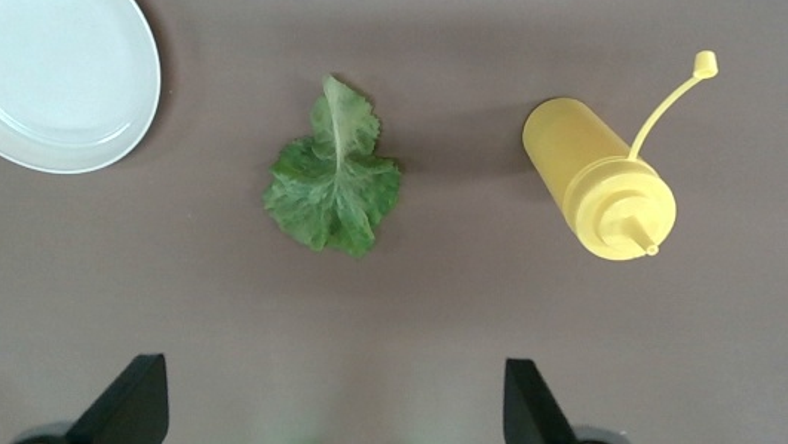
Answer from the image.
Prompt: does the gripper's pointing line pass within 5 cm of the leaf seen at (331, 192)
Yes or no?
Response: yes

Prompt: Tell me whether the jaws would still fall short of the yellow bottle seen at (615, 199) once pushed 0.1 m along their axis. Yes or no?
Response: yes

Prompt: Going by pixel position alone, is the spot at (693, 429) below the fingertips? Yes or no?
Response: yes

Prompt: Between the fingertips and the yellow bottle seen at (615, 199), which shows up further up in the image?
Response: the yellow bottle seen at (615, 199)

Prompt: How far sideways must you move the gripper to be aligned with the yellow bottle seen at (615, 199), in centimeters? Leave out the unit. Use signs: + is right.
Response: 15.4

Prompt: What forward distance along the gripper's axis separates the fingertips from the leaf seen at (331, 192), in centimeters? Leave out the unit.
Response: 35.3

